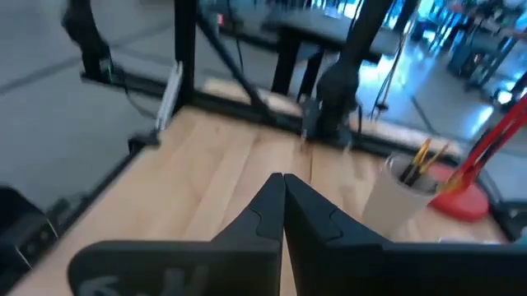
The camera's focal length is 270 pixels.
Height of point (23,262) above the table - 26 mm
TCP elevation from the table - 285 mm
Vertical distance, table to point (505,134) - 169 mm
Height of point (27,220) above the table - 55 mm
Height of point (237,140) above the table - 0 mm
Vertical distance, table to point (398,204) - 89 mm
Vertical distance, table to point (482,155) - 119 mm
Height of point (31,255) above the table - 25 mm
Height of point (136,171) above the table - 0 mm
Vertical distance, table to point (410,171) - 111 mm
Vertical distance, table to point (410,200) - 107 mm
